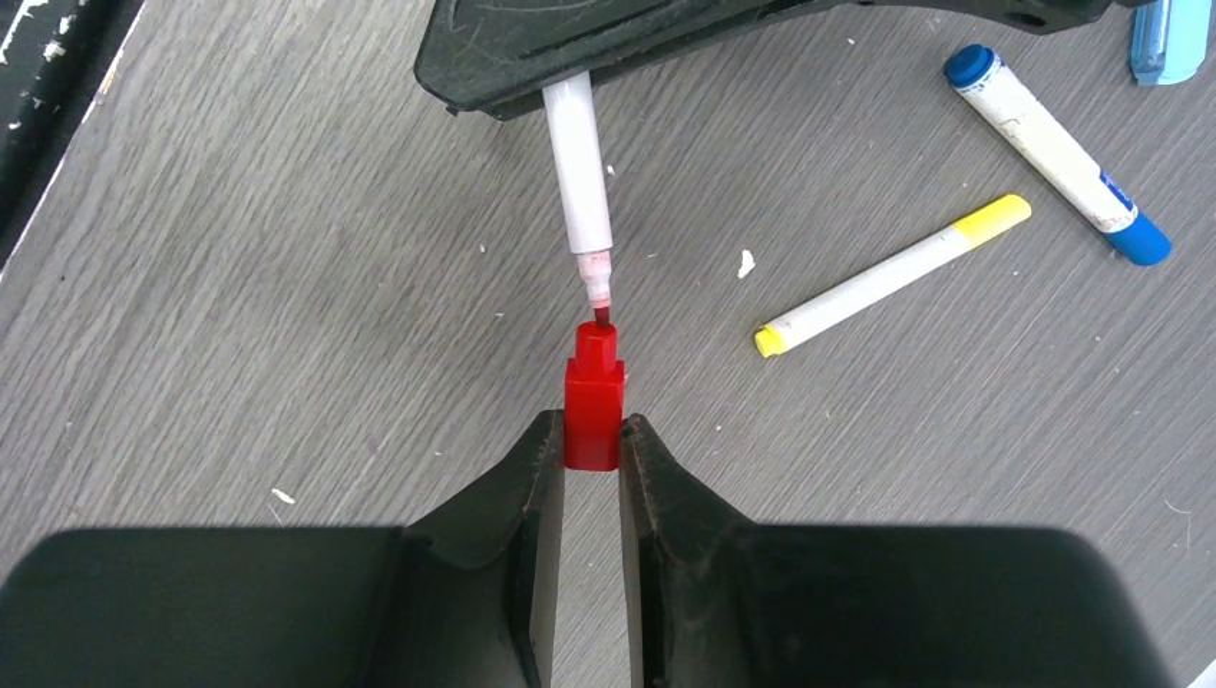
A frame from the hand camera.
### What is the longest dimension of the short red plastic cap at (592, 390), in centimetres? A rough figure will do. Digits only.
3

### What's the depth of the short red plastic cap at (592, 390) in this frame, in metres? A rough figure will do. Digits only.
0.13

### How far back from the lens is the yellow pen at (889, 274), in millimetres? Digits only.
241

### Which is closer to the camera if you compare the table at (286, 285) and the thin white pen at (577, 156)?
thin white pen

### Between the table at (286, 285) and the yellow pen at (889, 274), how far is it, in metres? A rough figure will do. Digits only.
0.22

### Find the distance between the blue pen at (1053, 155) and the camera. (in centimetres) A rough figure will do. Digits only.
23

